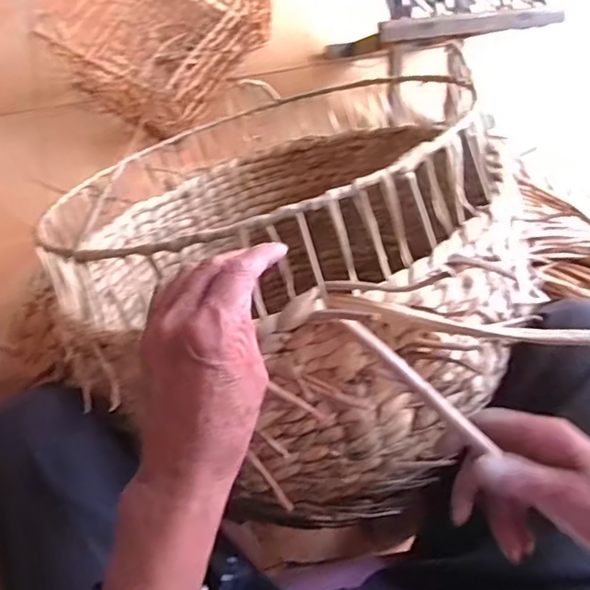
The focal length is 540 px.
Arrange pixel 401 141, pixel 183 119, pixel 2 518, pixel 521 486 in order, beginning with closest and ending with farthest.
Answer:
pixel 521 486
pixel 2 518
pixel 401 141
pixel 183 119

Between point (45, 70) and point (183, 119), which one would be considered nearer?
point (183, 119)

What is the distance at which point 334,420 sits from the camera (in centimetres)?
45.7

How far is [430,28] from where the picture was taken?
0.82 m

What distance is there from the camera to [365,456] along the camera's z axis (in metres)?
0.47

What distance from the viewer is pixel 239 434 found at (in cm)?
31.6

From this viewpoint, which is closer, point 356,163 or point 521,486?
point 521,486

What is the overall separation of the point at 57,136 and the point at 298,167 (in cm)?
51.3

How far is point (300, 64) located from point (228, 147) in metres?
0.49

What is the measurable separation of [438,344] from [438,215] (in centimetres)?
11.0

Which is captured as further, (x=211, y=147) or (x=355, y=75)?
(x=355, y=75)

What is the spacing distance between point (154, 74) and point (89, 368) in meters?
0.82

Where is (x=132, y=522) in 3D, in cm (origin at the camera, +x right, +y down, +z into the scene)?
(-9.2, 12.9, 30.7)

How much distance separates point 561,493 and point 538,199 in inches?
29.87

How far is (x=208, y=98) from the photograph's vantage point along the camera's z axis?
1071 millimetres

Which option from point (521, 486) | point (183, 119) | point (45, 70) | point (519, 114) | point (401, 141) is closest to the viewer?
point (521, 486)

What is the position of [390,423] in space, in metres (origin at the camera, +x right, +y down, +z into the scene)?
(0.081, 0.110, 0.464)

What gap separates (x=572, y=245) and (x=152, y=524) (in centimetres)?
90.9

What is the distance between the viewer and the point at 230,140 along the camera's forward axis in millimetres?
836

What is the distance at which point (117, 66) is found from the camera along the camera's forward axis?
1.15 m

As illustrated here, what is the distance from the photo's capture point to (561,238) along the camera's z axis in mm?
975

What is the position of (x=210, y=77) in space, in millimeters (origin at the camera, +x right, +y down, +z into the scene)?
(-163, -420, 1045)

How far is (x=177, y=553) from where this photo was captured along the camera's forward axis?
300 millimetres
